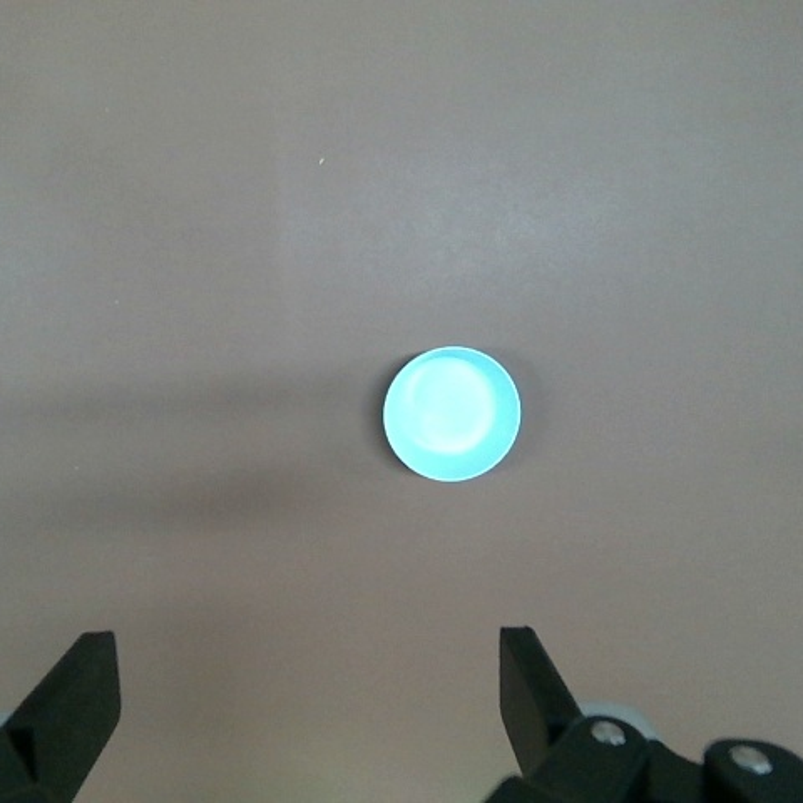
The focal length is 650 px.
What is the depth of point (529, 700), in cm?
12.3
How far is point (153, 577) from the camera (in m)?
0.647
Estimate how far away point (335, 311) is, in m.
0.602
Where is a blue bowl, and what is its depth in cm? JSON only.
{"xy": [454, 410], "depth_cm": 60.5}
